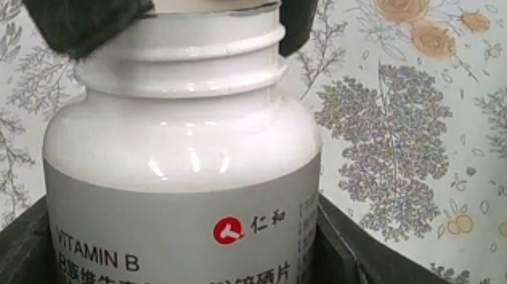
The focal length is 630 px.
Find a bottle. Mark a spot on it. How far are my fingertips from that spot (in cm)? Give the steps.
Where the fingertips would meet: at (188, 203), depth ≈ 14.9 cm
Bottle: at (182, 164), depth ≈ 9.4 cm
Ahead = object depth - fingertip depth = 9.4 - 14.9 = -5.5 cm
Right of the fingertips ≈ 0.0 cm
Down from the fingertips ≈ -1.3 cm
Distance = √(ahead² + right² + down²) = √((-5.5)² + 0.0² + (-1.3)²) = 5.7 cm
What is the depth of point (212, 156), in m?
0.10
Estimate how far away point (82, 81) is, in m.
0.10
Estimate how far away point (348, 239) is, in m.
0.11
